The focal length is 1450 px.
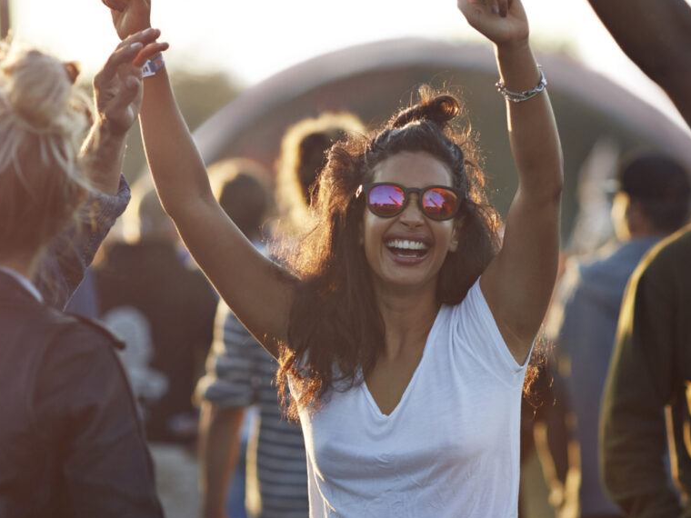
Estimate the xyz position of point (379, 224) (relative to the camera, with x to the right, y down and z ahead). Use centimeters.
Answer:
(8, -8, 336)

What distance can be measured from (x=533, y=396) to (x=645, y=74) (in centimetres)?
123

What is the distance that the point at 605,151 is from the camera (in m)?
28.9

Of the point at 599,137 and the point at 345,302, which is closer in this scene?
the point at 345,302

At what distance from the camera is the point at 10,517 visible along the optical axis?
7.73 ft

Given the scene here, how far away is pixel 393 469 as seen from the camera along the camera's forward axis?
10.3 feet

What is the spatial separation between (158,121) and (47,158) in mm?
930

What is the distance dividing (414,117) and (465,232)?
1.05 ft

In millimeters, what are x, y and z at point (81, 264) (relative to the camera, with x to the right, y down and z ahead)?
(-593, 13, 3238)

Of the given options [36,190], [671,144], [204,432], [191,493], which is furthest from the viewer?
[671,144]

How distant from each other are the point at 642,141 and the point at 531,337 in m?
25.0

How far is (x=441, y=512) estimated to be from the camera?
10.2 feet

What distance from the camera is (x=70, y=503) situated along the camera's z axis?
7.81 feet

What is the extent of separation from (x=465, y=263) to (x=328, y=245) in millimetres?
338

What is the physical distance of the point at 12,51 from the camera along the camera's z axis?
2.66 metres

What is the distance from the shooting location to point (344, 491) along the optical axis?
320cm

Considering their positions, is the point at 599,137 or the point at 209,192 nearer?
the point at 209,192

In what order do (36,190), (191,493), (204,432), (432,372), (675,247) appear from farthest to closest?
(191,493)
(204,432)
(675,247)
(432,372)
(36,190)

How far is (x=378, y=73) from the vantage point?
27.4 metres

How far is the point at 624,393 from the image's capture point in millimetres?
4503

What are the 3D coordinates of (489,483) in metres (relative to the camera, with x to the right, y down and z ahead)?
(0.31, 0.49, 3.16)

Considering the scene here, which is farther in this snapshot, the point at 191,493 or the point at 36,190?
the point at 191,493

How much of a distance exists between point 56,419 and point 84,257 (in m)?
0.95
